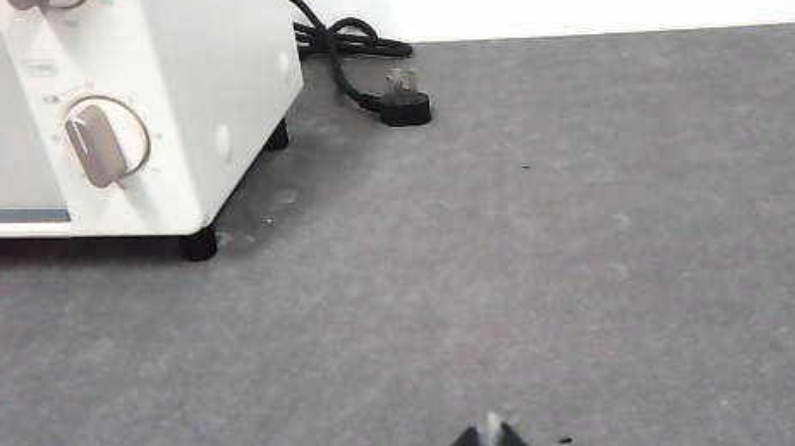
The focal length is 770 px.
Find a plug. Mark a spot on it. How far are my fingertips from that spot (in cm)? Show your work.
Where the fingertips would meet: pixel (493, 443), depth ≈ 13.4 cm
Plug: pixel (402, 107), depth ≈ 55.8 cm
Forward = object depth - fingertip depth = 55.8 - 13.4 = 42.4 cm
Right of the fingertips ≈ -6.6 cm
Down from the fingertips ≈ -16.1 cm
Straight-line distance = sqrt(forward^2 + right^2 + down^2) = sqrt(42.4^2 + (-6.6)^2 + (-16.1)^2) = 45.8 cm
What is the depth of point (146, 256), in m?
0.413
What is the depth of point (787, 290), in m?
0.371
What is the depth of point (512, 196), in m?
0.463
